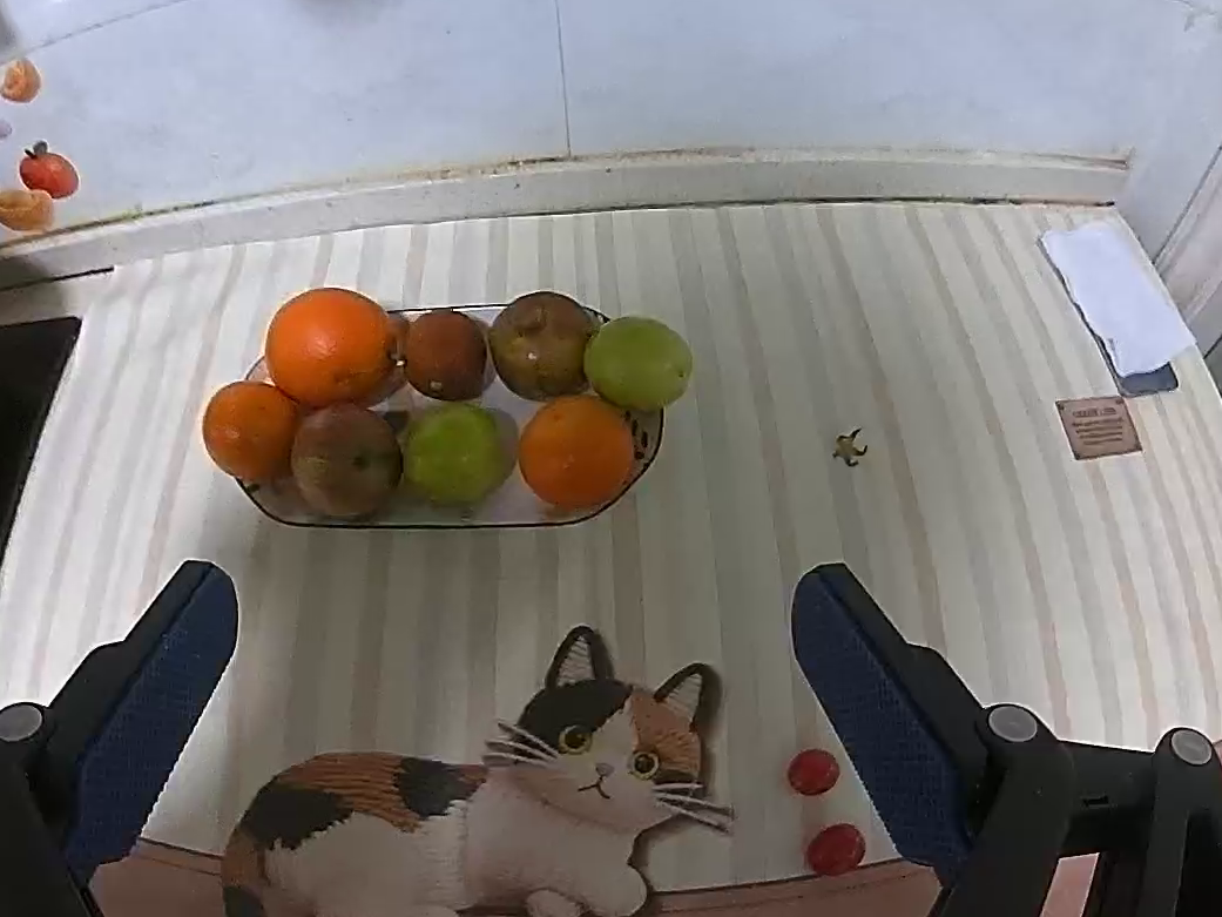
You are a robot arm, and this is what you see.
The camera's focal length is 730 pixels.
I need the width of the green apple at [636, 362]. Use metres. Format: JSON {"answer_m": 0.059}
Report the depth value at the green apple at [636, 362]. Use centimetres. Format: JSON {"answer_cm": 39.3}
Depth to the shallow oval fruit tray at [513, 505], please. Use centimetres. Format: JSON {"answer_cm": 42.5}
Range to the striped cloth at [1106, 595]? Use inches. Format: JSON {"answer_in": 13.0}
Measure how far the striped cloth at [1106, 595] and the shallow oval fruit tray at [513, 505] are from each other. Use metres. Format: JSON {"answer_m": 0.398}
